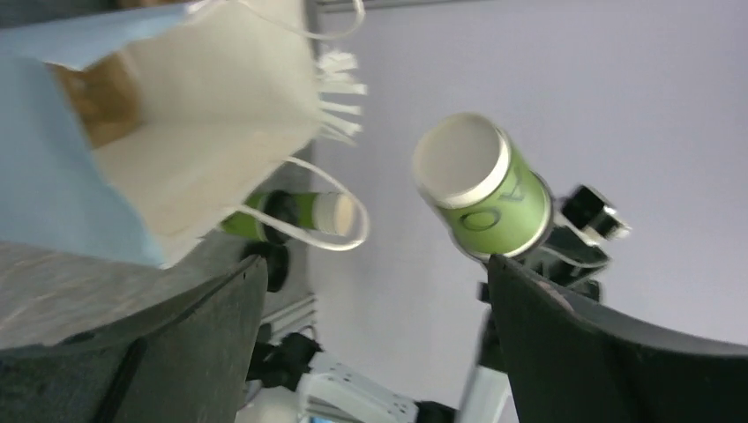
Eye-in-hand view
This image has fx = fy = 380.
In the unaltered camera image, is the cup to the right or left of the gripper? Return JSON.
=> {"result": "right"}
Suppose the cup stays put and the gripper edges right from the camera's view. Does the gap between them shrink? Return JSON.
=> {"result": "yes"}
